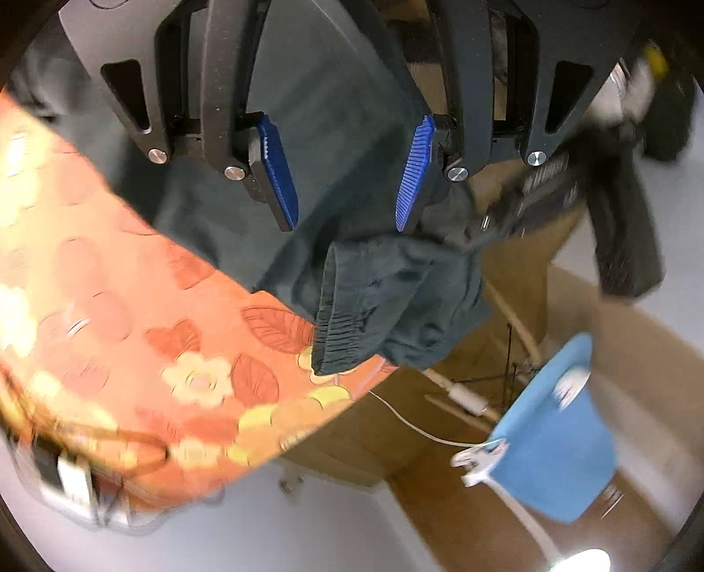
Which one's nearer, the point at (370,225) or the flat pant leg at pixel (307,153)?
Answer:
the flat pant leg at pixel (307,153)
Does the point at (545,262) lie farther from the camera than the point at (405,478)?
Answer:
nope
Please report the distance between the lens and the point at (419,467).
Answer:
approx. 115.2 cm
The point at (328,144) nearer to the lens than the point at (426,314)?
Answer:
yep
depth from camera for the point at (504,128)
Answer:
approx. 6.1 cm
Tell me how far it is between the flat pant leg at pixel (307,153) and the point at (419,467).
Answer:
approx. 144.4 cm
